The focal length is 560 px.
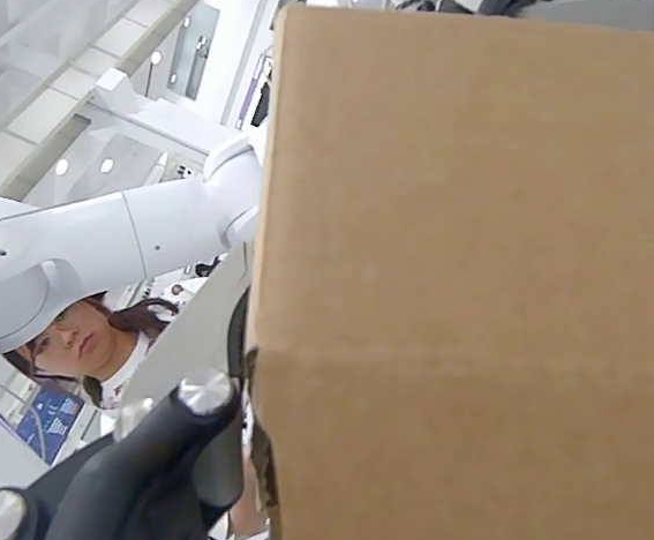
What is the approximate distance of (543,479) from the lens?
0.064 m

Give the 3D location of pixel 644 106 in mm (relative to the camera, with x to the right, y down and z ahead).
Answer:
(58, -30, 99)

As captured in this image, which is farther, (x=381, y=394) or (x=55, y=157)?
(x=55, y=157)

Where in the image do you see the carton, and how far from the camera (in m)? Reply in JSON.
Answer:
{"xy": [527, 365], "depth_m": 0.068}

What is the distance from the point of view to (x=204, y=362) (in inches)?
3.68

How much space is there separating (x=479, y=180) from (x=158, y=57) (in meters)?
7.051

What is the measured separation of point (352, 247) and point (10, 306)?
49.6cm

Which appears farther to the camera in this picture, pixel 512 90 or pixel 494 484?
pixel 512 90

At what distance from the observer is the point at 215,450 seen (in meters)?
0.083

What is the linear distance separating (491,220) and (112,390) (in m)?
1.025

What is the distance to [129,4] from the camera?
20.769 feet

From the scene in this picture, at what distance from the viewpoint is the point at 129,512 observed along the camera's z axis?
68 millimetres

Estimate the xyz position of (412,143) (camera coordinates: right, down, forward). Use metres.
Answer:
(0.014, -0.021, 0.090)

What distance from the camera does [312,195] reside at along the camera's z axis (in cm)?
8.1

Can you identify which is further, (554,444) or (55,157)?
(55,157)

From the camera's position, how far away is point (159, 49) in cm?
629.0

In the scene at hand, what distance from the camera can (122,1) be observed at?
6.233m
